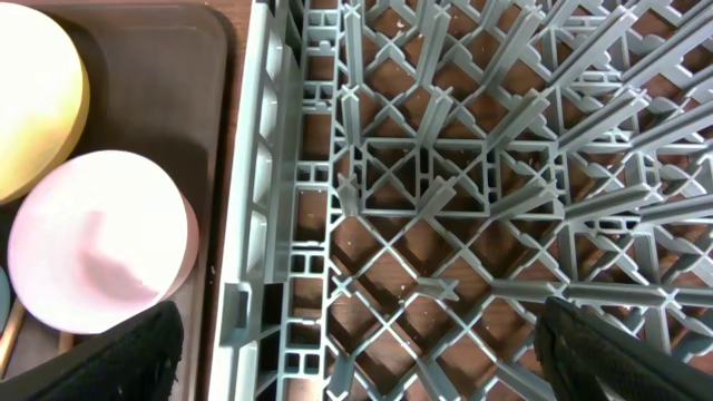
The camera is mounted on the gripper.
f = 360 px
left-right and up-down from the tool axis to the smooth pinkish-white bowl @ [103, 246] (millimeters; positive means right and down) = [-193, 77]
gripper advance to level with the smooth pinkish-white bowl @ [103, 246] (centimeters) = 16.2
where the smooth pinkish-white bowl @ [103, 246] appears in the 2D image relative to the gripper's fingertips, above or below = above
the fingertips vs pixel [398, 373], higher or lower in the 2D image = higher
